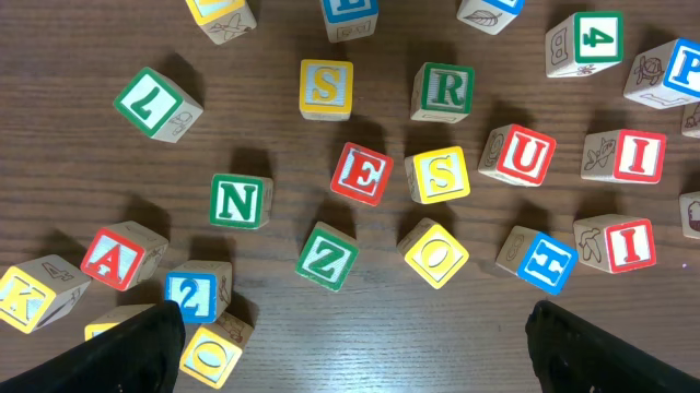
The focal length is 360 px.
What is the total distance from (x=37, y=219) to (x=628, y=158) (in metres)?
0.376

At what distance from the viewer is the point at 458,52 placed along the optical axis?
23.5 cm

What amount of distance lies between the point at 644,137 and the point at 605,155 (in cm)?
2.2

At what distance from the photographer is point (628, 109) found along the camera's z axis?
0.794 ft

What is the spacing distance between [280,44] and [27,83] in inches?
6.45

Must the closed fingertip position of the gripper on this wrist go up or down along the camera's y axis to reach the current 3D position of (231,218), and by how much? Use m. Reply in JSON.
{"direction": "up", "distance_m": 0.021}

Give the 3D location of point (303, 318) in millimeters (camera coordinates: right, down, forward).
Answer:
(-33, 83, 241)

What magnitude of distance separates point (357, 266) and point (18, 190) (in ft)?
0.745

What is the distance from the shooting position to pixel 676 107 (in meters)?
0.243

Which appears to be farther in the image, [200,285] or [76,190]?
[76,190]

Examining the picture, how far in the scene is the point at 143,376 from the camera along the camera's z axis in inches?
3.18

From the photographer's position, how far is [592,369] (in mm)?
71

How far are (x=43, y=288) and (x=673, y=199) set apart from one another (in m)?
0.409

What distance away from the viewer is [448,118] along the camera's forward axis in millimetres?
224

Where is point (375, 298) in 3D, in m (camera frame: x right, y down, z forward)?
(0.016, 0.069, 0.242)

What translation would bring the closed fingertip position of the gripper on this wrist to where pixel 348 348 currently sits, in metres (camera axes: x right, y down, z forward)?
(-0.002, 0.071, 0.148)

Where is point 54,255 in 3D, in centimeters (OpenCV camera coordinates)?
(-19.4, 3.8, 22.8)

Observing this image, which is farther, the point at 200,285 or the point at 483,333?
the point at 483,333

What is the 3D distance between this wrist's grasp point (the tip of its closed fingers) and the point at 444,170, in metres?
0.136

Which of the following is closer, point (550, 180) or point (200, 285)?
point (200, 285)

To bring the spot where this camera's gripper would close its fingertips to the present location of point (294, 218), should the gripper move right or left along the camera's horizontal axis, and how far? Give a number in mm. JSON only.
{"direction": "left", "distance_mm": 38}

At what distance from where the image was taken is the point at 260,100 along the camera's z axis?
23.2 centimetres

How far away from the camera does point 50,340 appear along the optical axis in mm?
235

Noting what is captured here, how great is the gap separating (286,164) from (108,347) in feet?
0.572

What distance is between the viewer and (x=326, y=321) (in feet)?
0.794
